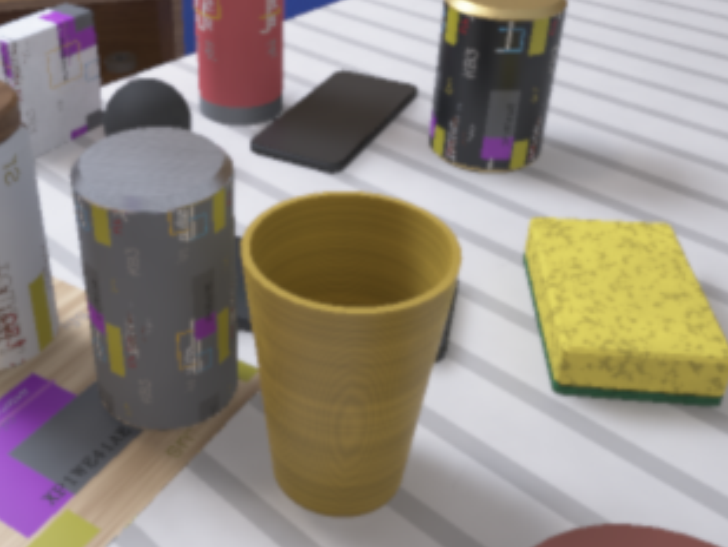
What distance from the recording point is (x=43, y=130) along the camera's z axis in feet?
1.960

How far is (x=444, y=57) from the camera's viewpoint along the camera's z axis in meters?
0.588

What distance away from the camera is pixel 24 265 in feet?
1.318

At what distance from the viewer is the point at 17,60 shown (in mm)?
557

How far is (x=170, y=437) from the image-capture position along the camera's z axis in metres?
0.402

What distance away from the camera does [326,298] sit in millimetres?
384

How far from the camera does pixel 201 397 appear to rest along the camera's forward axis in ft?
1.301

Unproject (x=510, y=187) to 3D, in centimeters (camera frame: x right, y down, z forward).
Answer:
(9.0, -5.5, 60.2)

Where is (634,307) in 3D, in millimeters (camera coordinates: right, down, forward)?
(125, 15, 457)

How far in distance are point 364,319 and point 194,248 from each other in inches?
3.35

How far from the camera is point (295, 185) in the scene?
59.0 centimetres

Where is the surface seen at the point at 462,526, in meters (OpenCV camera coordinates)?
(0.037, 0.100, 0.378)

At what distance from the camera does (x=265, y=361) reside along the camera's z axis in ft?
1.111
